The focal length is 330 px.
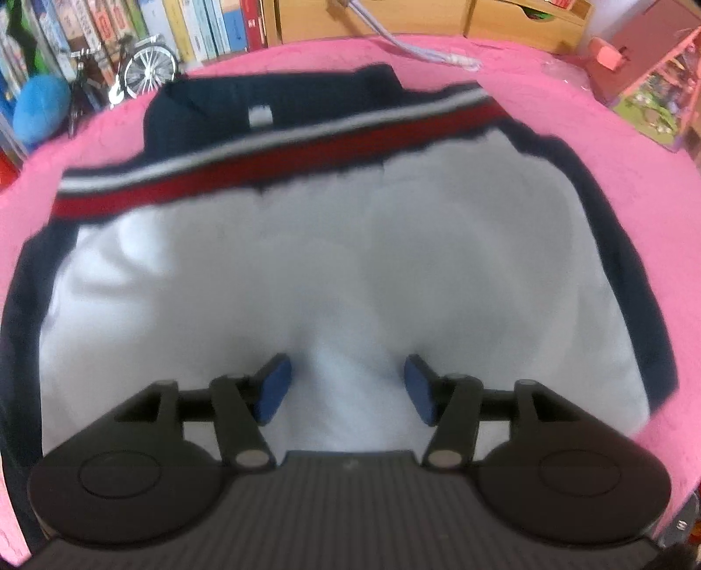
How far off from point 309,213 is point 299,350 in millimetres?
73

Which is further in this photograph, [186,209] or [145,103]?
[145,103]

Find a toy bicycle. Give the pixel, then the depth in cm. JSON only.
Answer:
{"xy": [132, 70], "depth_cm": 23.8}

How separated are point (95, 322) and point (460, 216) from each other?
8.69 inches

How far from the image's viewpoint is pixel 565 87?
0.994 ft

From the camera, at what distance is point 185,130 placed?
0.178 metres

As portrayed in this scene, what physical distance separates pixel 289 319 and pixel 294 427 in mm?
53

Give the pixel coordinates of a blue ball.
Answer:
[40, 110]

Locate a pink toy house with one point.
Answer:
(657, 88)

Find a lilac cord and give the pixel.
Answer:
(421,52)

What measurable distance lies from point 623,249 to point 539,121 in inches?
6.58

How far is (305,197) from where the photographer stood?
17.5 cm

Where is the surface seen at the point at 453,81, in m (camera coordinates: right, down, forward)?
(0.106, -0.208, 0.278)

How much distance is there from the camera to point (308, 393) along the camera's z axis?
14.8 centimetres

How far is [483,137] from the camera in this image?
7.17 inches

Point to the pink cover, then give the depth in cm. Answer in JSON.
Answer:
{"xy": [614, 184], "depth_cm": 24.0}

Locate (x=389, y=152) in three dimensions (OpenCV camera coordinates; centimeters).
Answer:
(2.3, -7.8, 18.2)

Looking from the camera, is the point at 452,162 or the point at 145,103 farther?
the point at 145,103

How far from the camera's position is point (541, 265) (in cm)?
16.3

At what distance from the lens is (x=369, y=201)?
0.176 metres

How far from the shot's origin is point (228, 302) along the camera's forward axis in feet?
0.527

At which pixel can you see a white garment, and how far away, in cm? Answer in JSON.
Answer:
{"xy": [351, 246], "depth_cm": 17.2}

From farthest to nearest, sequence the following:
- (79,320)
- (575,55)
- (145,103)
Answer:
1. (575,55)
2. (145,103)
3. (79,320)
